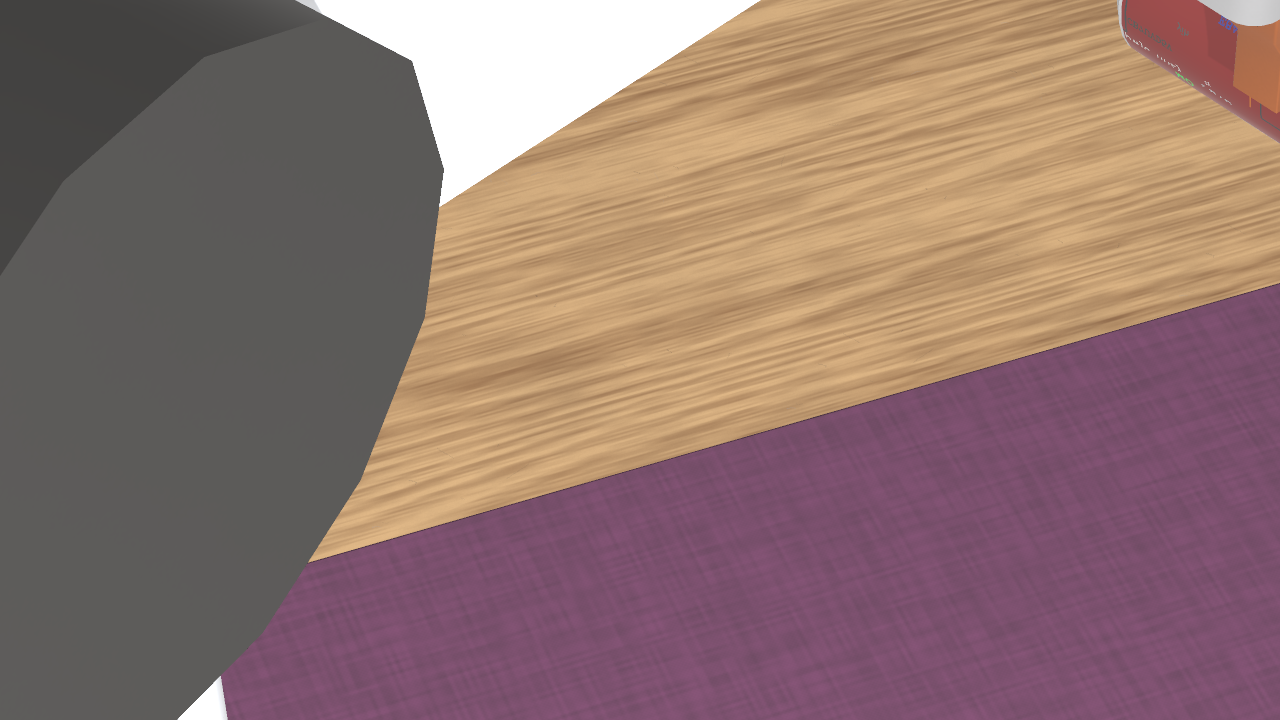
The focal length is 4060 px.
**How far is the spot at column 352, row 318 from where the picture was taken?
[a] 72.6 centimeters
[b] 49.8 centimeters**
b

**Order the spot at column 557, row 120 and the spot at column 1074, row 323 by distance to the camera: which is closest?
[a] the spot at column 1074, row 323
[b] the spot at column 557, row 120**
b

**Of the spot at column 177, row 212 and the spot at column 1039, row 529, which lies nearer to the camera?
[a] the spot at column 1039, row 529
[b] the spot at column 177, row 212**
b

**Find the depth of the spot at column 399, row 46.
[a] 25.3 centimeters
[b] 217.0 centimeters
[c] 106.1 centimeters
[d] 51.8 centimeters**
d

**What's the camera's distance to the spot at column 245, row 135?
[a] 45.6 centimeters
[b] 67.3 centimeters**
a

**Straight-line distance, the spot at column 557, row 120 to the spot at column 352, row 318?
[a] 4.8 centimeters
[b] 7.7 centimeters**
b

